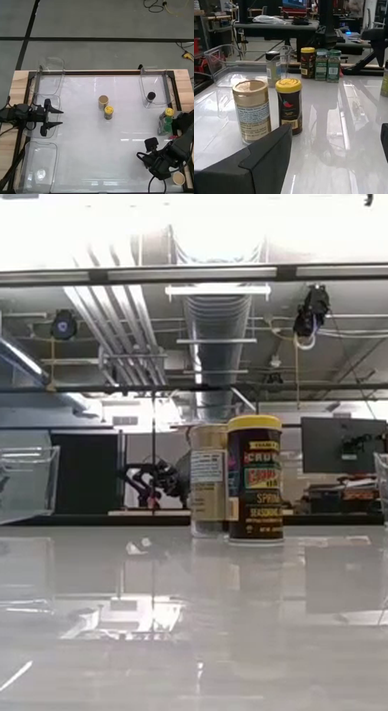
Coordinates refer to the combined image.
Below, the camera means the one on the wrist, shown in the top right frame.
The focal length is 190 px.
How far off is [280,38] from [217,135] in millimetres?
826

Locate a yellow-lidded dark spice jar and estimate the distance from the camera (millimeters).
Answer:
(288,106), 353 millimeters

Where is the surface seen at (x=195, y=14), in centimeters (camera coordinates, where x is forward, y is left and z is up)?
(276.5, 128.1, 112.0)

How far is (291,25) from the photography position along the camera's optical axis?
1.07 metres

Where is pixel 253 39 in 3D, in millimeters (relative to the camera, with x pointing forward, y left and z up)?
(1177, 219, 350)

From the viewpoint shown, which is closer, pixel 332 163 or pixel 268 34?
pixel 332 163

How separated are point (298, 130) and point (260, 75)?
1.324 feet

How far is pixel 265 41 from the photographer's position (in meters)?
1.17

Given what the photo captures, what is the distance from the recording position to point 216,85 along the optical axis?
65.9cm

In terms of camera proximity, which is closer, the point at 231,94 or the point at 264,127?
the point at 264,127

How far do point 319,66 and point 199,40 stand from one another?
335.3 centimetres

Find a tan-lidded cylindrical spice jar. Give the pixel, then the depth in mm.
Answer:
(252, 110), 327 mm

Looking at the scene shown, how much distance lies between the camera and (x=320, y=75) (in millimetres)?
660

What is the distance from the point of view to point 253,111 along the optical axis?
32.8 cm

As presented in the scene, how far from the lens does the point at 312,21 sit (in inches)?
45.22

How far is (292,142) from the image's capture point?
0.37 m

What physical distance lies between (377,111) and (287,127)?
425 mm

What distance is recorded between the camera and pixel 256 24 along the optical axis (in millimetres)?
1109
